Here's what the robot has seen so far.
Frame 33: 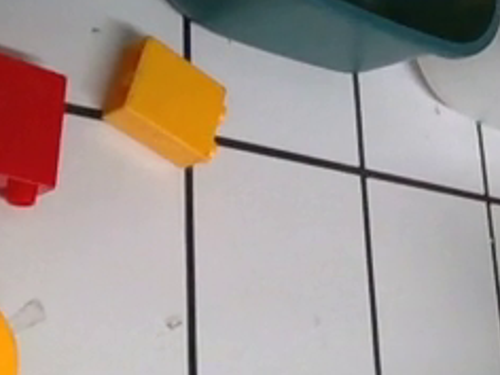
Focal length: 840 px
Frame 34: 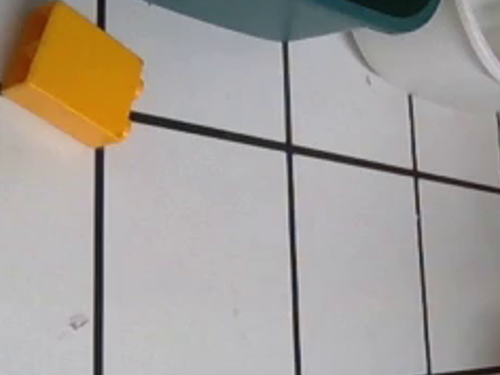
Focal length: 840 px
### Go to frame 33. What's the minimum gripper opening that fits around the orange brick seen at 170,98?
4.3 centimeters

